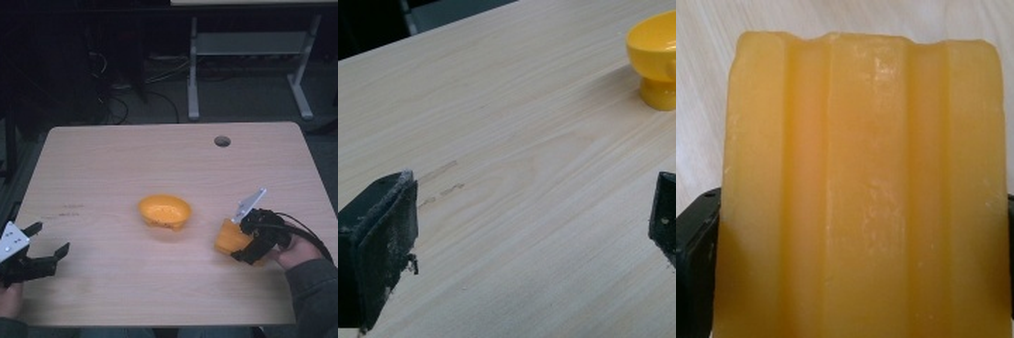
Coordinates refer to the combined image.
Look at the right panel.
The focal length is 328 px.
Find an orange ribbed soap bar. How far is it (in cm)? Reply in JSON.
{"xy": [866, 187], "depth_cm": 7.4}
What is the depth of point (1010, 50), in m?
0.15
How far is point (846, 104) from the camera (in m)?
0.08
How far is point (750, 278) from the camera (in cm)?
7.3
